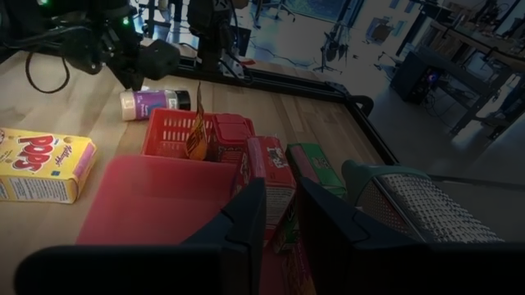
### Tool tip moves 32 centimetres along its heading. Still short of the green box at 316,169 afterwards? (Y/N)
N.

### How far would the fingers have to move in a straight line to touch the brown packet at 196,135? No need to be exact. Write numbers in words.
Twenty-seven centimetres.

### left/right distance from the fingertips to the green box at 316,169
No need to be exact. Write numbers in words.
Four centimetres right.

